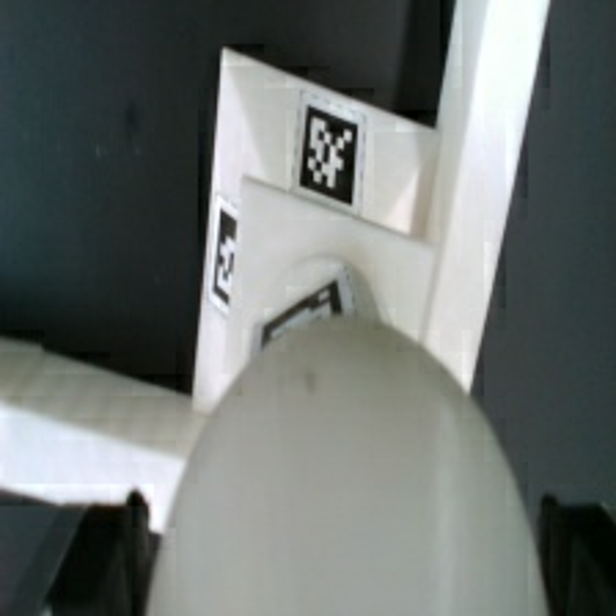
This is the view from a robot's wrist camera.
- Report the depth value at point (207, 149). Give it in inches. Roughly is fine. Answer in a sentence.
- Point (207, 149) lies at roughly 7 in from the camera.
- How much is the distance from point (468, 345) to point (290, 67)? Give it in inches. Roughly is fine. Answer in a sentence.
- Going straight from point (468, 345) to point (290, 67) covers 4 in.
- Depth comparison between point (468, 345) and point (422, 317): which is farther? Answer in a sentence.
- Between point (422, 317) and point (468, 345), the one that lies farther from the camera is point (468, 345).
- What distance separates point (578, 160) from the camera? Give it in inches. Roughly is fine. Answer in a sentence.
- The depth of point (578, 160) is 7 in.
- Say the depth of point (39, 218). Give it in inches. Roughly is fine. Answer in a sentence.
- Seen from the camera, point (39, 218) lies at a depth of 7 in.
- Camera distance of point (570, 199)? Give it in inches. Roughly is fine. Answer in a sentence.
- Point (570, 199) is at a depth of 7 in.
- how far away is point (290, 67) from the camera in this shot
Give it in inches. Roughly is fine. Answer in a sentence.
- Point (290, 67) lies at roughly 7 in from the camera.
